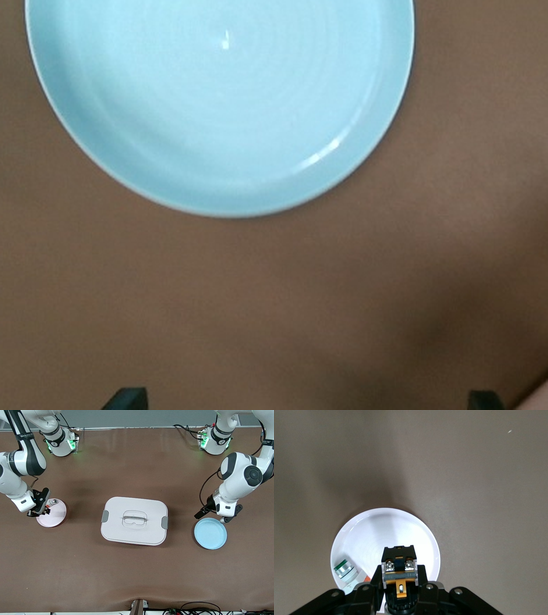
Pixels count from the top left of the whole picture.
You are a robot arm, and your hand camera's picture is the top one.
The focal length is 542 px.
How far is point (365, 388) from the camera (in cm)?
34.5
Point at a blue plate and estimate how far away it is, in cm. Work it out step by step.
Location: (219, 36)
Edges: (29, 47), (413, 47)
Size in the image = 413 - 29 = 384 px
Actual size ≈ 18.7 cm
Distance from the camera = focal length × actual size / size in the image = 542 × 18.7 / 384 = 26.4 cm
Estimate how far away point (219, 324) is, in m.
0.320
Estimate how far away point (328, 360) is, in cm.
33.6
